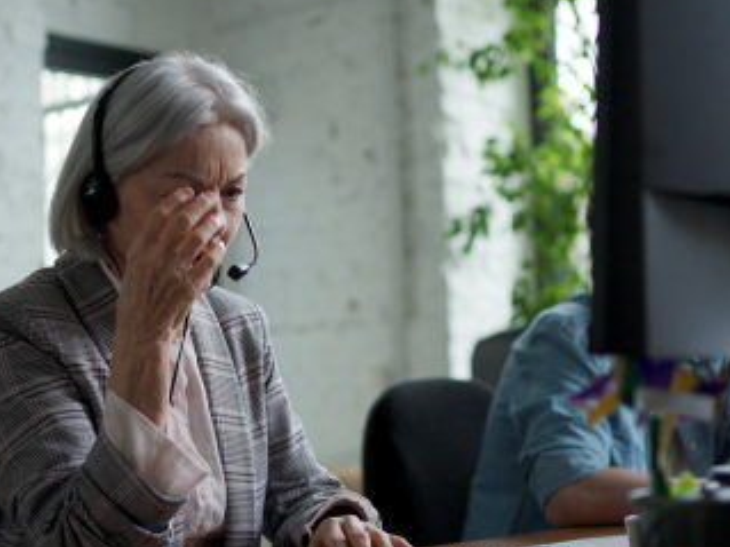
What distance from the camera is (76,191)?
4.86ft

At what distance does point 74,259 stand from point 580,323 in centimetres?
71

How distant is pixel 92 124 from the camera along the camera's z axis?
1.47 meters

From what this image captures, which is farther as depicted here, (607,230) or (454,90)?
(454,90)

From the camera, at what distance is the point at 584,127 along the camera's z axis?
3461 millimetres

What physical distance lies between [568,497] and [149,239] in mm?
667

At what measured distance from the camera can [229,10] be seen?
14.4 feet

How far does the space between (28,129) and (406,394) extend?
194 centimetres

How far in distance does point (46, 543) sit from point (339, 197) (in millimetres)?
2935

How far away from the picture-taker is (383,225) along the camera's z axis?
12.8 ft

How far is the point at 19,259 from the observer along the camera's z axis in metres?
3.42

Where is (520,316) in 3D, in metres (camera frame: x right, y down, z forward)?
(0.41, 0.11, 3.46)

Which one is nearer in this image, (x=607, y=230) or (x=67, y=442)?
(x=607, y=230)

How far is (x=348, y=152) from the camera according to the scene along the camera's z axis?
4.02m

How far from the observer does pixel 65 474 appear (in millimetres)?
1200

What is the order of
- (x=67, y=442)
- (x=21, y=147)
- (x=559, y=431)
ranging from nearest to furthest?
(x=67, y=442) → (x=559, y=431) → (x=21, y=147)

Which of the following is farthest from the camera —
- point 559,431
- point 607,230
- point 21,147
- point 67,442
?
point 21,147

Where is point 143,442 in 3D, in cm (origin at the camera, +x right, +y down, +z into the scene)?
(-19, 14, 111)

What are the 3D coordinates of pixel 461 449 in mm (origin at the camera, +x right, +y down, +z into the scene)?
(141, 259, 1939)

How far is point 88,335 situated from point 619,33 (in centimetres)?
78

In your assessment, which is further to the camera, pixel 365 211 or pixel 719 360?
pixel 365 211

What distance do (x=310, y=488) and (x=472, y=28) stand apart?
257cm

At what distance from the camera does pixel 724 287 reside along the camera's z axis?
755mm
